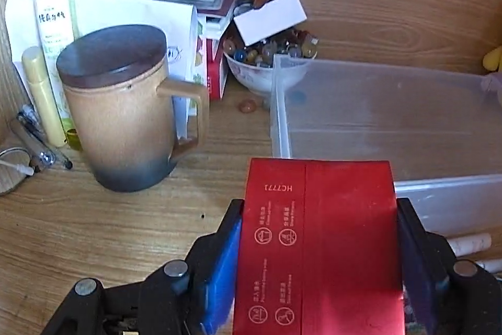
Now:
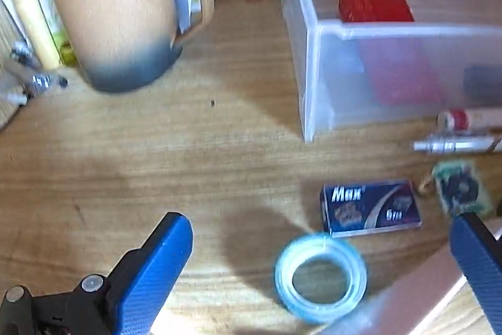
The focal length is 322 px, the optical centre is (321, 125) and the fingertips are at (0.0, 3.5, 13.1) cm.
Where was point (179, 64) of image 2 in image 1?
[175, 173]
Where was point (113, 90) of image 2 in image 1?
[115, 189]
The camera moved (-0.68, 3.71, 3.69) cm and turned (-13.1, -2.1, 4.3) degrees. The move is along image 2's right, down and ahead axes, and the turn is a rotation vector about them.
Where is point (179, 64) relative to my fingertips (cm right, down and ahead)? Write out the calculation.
Match in image 1: (175, 173)
Lens distortion: too large to triangulate
Depth ≈ 23.2 cm
Right of the camera ≈ -11.1 cm
Down from the camera ≈ -4.8 cm
From the fingertips = (right, down, depth) − fingertips = (-11.1, -4.8, 23.2) − (0.0, 3.5, 13.1) = (-11.1, -8.3, 10.1) cm
Would closing now pinch that exact spot? no
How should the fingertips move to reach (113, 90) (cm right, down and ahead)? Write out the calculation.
Match in image 1: (115, 189)
Lens distortion: too large to triangulate
Depth ≈ 19.9 cm
Right of the camera ≈ -15.2 cm
Down from the camera ≈ -2.6 cm
From the fingertips = (right, down, depth) − fingertips = (-15.2, -2.6, 19.9) − (0.0, 3.5, 13.1) = (-15.2, -6.1, 6.8) cm
Would closing now pinch that exact spot? no
